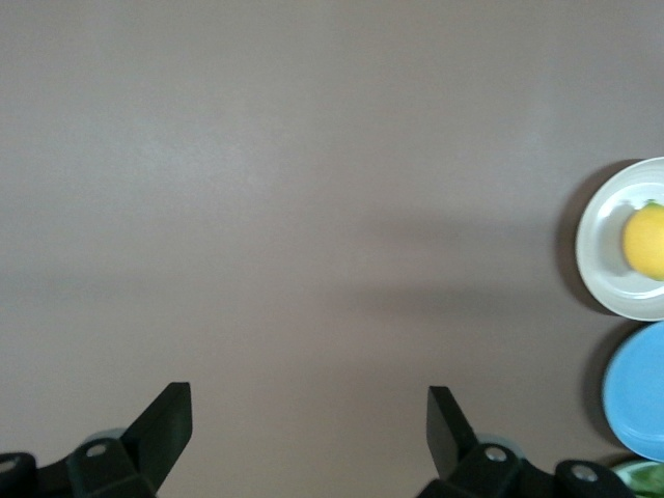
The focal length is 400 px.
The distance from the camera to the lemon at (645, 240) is 445 mm.
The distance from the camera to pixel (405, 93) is 466 mm.
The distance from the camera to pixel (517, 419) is 530 mm.
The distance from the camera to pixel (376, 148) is 474 mm.
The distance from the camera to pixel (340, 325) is 504 mm.
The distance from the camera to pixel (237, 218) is 481 mm.
